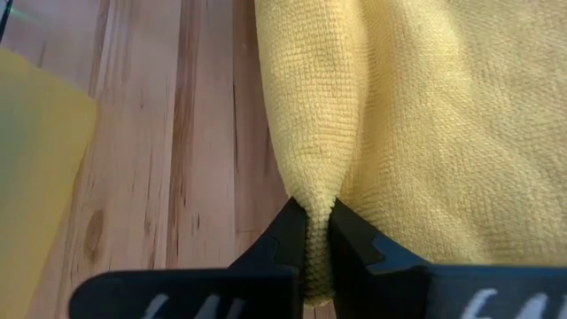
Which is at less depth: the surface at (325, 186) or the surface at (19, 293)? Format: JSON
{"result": "surface at (325, 186)"}
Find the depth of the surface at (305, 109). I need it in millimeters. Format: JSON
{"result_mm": 106}
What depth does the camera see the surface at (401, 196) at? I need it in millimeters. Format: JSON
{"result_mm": 97}
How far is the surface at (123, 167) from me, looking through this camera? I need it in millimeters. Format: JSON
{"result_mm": 172}
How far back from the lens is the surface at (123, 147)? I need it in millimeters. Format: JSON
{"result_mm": 177}
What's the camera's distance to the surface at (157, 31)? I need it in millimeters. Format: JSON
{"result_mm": 190}
